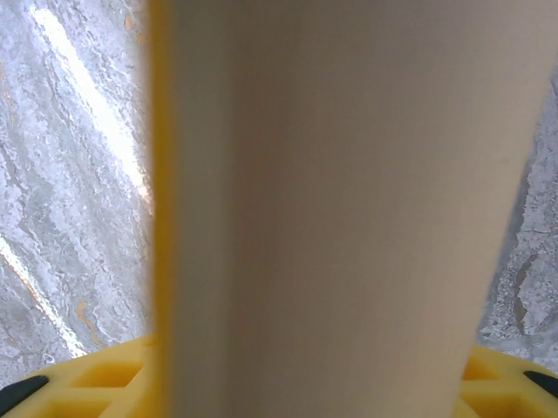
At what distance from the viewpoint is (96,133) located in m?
0.139

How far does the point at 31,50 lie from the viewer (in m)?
0.132

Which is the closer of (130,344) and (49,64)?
(130,344)

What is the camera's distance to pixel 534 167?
0.137m

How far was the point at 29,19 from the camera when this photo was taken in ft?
0.422

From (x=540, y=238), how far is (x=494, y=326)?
45mm

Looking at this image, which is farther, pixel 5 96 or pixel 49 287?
pixel 49 287

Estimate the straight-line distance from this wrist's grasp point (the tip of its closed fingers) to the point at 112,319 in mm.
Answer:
108

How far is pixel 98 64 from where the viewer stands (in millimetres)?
132

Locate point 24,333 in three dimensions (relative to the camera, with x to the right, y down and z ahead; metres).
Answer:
(-0.126, 0.062, 0.167)

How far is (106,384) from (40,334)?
130 millimetres

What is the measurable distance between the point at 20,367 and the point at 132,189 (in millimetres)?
116

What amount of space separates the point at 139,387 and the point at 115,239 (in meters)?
0.105

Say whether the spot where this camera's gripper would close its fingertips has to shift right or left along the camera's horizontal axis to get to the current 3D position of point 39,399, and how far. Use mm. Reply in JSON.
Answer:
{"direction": "left", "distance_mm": 42}

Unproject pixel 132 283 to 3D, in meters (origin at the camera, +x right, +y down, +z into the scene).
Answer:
(-0.069, 0.034, 0.157)

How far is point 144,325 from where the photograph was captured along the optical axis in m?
0.163

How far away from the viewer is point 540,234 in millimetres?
144

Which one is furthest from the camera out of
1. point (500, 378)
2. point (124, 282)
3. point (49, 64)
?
point (124, 282)

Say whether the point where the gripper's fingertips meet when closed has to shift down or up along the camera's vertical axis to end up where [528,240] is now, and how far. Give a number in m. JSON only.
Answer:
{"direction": "up", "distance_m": 0.022}

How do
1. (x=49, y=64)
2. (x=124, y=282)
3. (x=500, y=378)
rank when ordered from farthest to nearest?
1. (x=124, y=282)
2. (x=49, y=64)
3. (x=500, y=378)

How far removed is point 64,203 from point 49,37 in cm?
6.6

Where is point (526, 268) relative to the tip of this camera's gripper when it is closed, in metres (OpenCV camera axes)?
(0.107, -0.009, 0.055)

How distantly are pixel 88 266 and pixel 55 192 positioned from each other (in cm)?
3.6

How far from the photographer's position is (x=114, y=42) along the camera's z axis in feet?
0.426

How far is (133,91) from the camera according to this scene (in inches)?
5.30

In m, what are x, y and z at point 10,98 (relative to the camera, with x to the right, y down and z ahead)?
(-0.109, -0.045, 0.137)

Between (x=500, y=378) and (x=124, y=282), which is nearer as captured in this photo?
(x=500, y=378)
